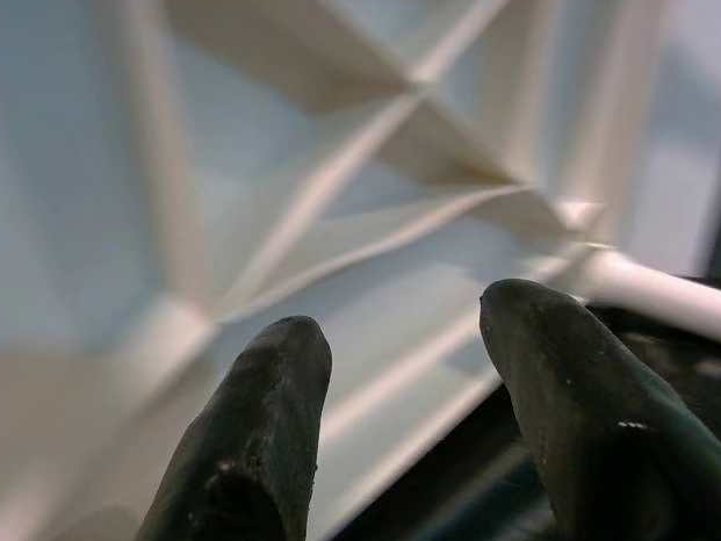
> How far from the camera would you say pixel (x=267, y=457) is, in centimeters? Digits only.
6.1
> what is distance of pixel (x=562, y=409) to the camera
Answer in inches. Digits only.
2.5
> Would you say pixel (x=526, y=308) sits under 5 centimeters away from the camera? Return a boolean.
false
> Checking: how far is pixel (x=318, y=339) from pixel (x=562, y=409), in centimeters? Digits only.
4.6
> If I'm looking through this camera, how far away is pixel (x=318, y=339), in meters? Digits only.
0.093
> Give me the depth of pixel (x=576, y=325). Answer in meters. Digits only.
0.070
